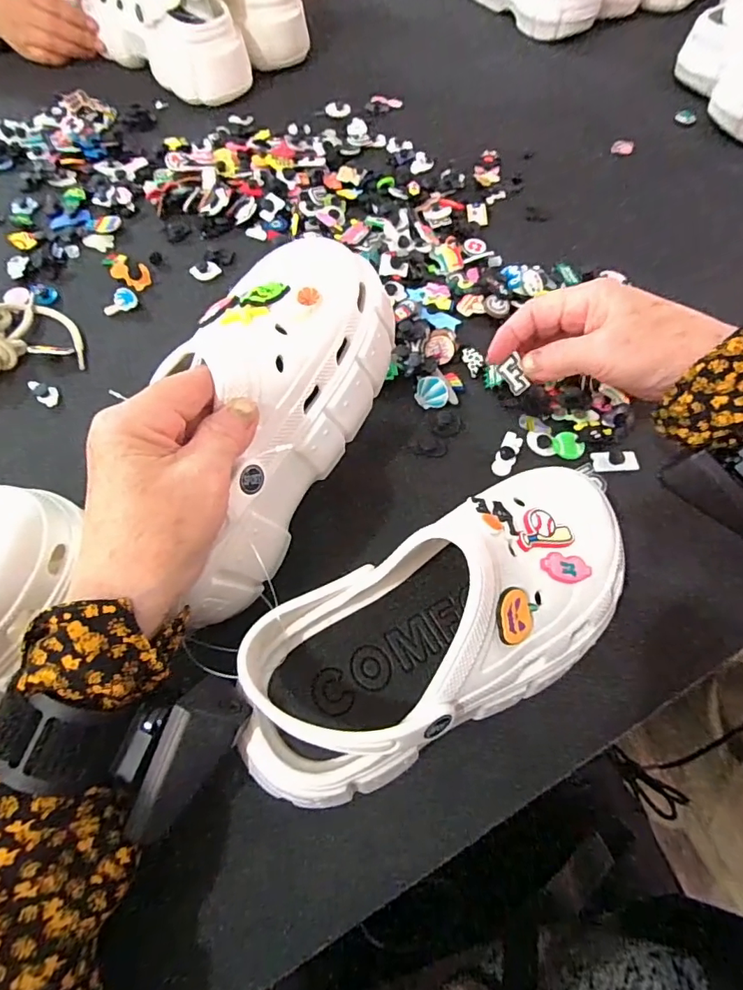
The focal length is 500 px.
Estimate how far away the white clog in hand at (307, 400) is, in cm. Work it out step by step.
Edges: (383, 285), (190, 620)
Actual size ≈ 22.0 cm
Size in pixels = √((383 - 190)² + (620 - 285)²) = 387 px
Distance = focal length · actual size / size in pixels = 500 · 22.0 / 387 = 28.4 cm
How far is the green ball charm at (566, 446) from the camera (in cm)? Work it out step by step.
Edges: (552, 445), (585, 446)
Actual size ≈ 2.6 cm
Size in pixels = √((585 - 552)² + (446 - 445)²) = 33 px
Distance = focal length · actual size / size in pixels = 500 · 2.6 / 33 = 39.4 cm
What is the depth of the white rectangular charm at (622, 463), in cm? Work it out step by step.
Edges: (591, 463), (637, 460)
Actual size ≈ 3.5 cm
Size in pixels = √((637 - 591)² + (463 - 460)²) = 46 px
Distance = focal length · actual size / size in pixels = 500 · 3.5 / 46 = 38.0 cm
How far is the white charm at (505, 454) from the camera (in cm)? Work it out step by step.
Edges: (516, 434), (496, 476)
Actual size ≈ 3.6 cm
Size in pixels = √((516 - 496)² + (476 - 434)²) = 47 px
Distance = focal length · actual size / size in pixels = 500 · 3.6 / 47 = 38.3 cm
